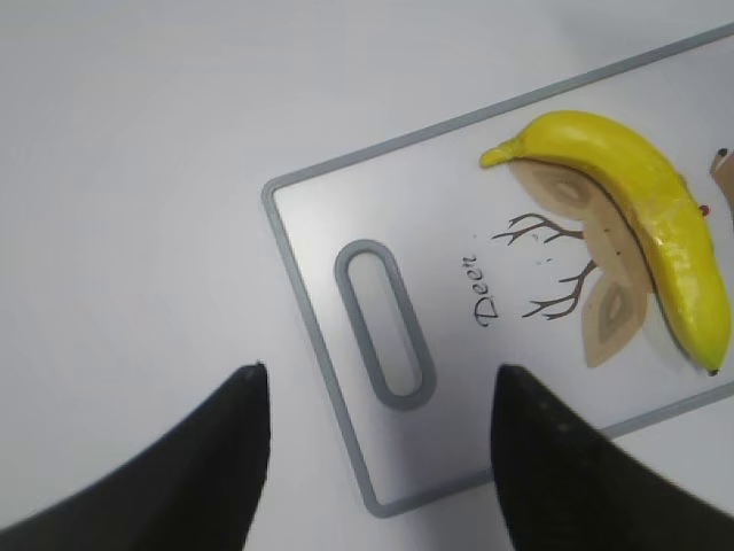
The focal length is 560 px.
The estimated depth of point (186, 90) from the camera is 36.9 centimetres.
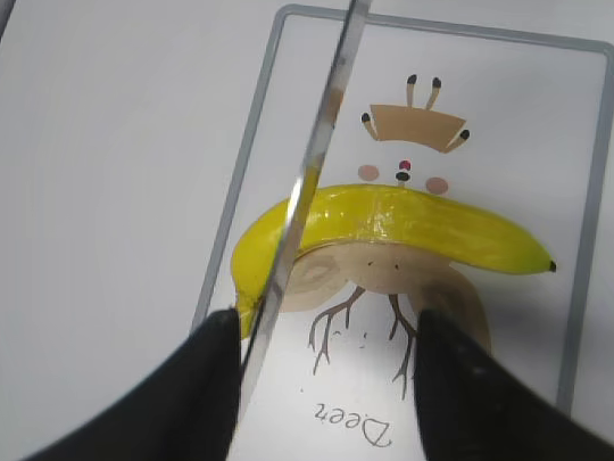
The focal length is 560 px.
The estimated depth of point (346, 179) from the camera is 35.0 centimetres.
